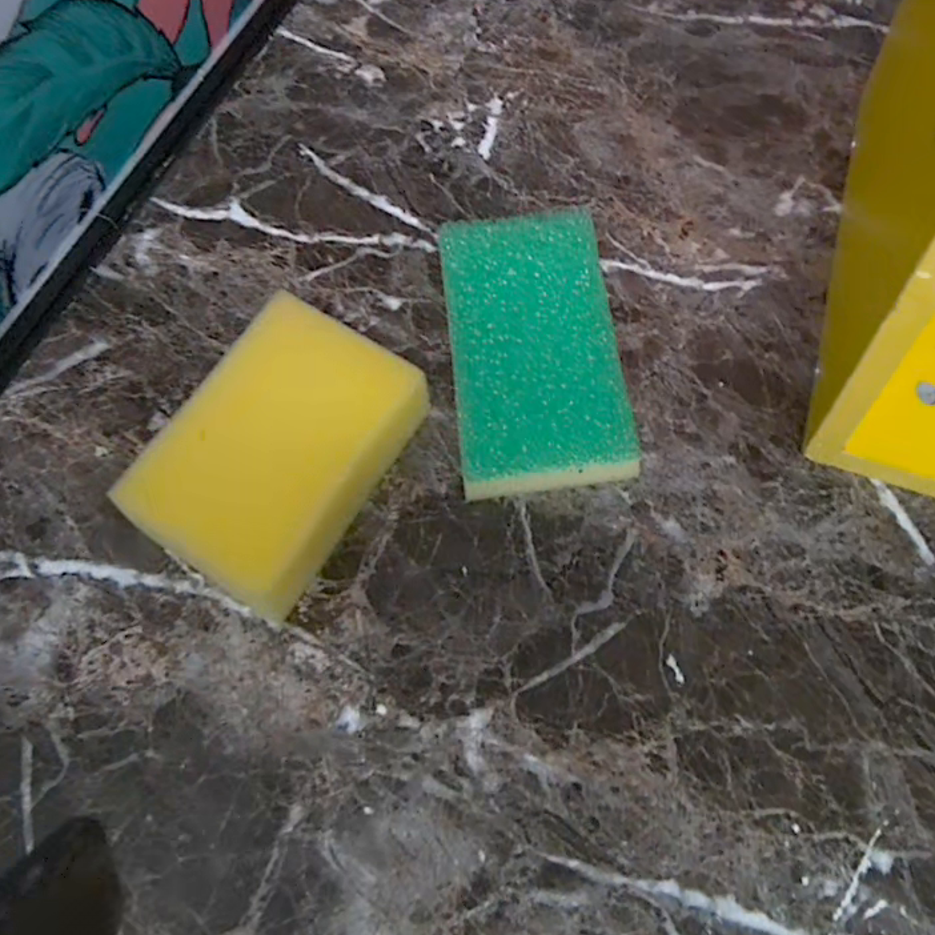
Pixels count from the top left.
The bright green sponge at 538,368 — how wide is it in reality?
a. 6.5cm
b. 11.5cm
a.

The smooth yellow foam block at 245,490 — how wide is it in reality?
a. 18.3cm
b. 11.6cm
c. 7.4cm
c.

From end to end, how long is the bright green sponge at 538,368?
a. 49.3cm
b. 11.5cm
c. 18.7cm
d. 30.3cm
b.

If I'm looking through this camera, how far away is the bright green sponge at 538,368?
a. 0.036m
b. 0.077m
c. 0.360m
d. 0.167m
c.

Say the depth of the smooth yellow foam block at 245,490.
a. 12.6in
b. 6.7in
a.

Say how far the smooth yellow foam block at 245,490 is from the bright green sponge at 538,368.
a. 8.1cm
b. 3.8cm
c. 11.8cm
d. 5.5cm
c.

